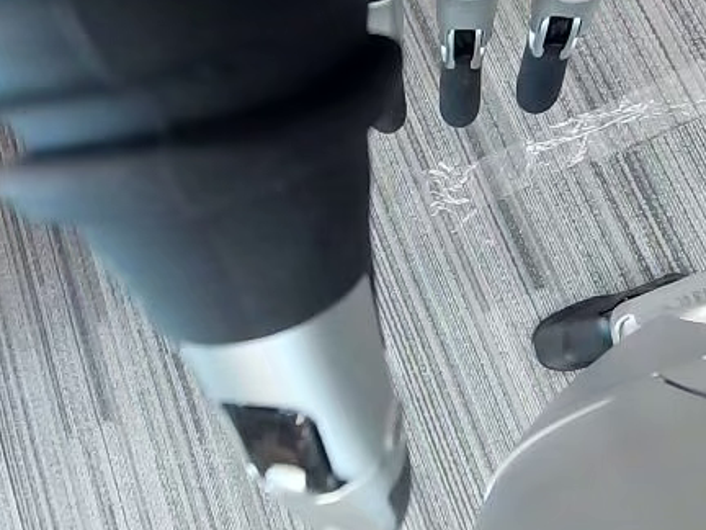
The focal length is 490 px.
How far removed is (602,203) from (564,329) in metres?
0.15

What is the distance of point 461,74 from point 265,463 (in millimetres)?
167

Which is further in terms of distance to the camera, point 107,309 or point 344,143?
point 107,309

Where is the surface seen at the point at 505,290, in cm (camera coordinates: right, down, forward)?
(18.3, 3.0, 57.9)

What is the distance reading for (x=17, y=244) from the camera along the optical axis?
0.87 m

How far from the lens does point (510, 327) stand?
1.888 ft

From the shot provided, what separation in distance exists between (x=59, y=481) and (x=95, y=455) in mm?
81

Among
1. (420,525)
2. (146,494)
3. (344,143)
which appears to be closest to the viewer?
(344,143)

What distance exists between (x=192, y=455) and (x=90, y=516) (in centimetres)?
20.2

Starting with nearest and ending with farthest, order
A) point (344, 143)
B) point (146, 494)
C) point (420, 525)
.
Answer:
point (344, 143), point (420, 525), point (146, 494)

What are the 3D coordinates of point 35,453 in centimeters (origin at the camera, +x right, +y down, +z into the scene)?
(-49.0, 29.1, 84.0)

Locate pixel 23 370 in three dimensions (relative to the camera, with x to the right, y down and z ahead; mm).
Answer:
(-520, 165, 856)

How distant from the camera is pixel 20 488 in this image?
849 millimetres

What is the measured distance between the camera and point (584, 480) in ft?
0.42

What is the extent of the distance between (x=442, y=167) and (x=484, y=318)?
0.638 ft

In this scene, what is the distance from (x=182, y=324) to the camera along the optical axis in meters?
0.06

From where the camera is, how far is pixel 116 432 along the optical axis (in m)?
0.78

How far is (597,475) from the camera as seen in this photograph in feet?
0.43

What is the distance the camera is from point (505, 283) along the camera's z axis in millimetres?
579

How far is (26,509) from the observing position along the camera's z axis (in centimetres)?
84.3

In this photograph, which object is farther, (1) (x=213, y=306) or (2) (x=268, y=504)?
(2) (x=268, y=504)

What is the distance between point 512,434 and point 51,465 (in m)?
0.70

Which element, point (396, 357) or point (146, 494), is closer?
point (396, 357)
